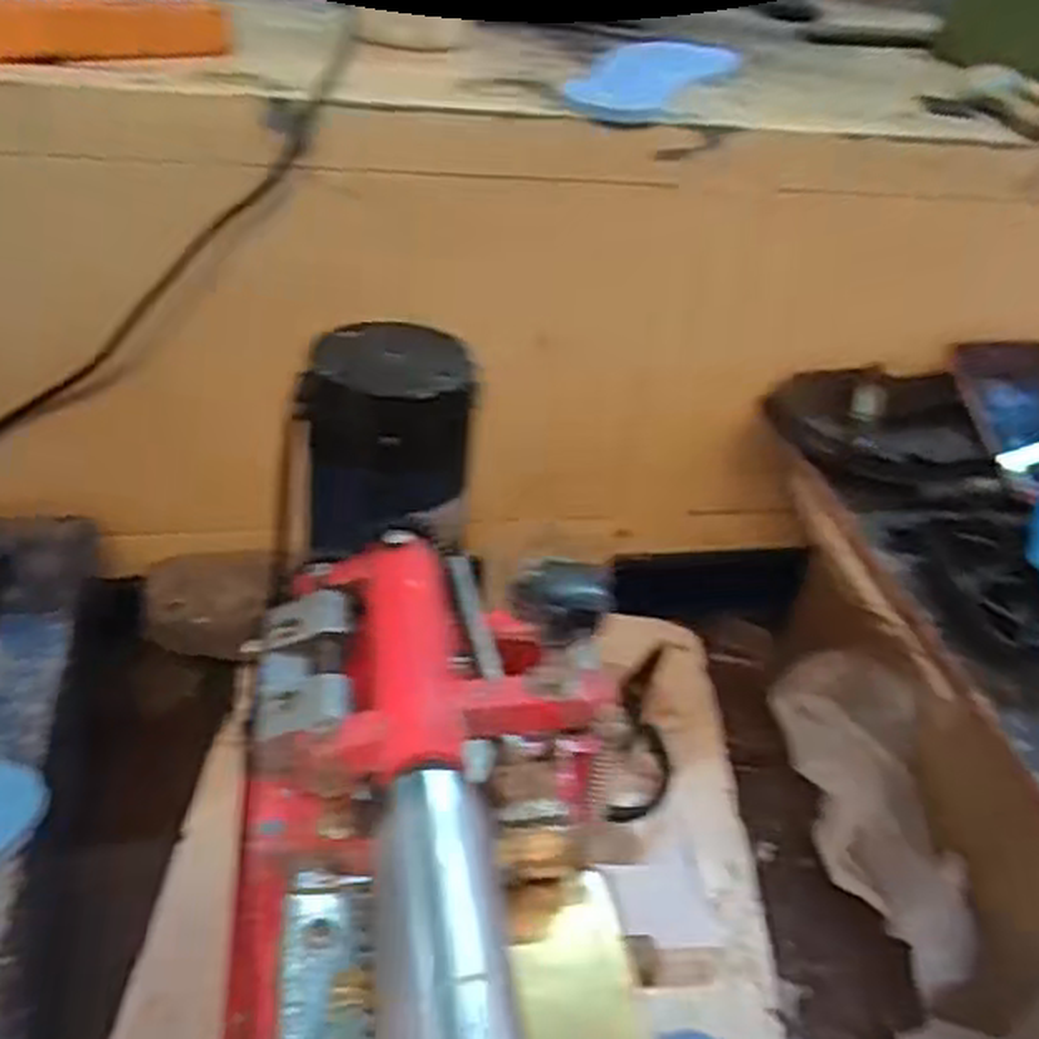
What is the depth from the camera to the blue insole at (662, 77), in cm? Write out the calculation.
Edge pixels: (561, 95), (741, 58)
Real size across the view ~ 13.2 cm
Apparent size = sqrt((741 - 561)**2 + (95 - 58)**2) = 184 px
Focal length ~ 960 px
Distance = focal length * real size / apparent size = 960 * 13.2 / 184 = 68.9 cm
